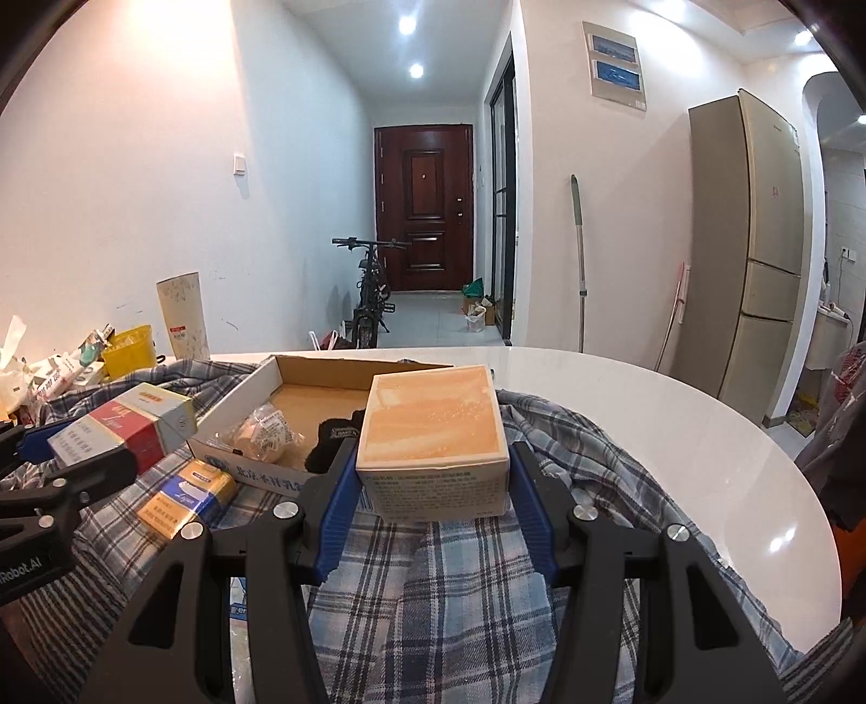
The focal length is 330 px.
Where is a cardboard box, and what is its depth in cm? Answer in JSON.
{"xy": [431, 445], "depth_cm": 10.7}
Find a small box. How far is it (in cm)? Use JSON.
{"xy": [199, 492], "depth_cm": 20.8}
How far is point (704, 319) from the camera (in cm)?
127.2
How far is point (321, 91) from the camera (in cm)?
171.6
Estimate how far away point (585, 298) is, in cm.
146.8
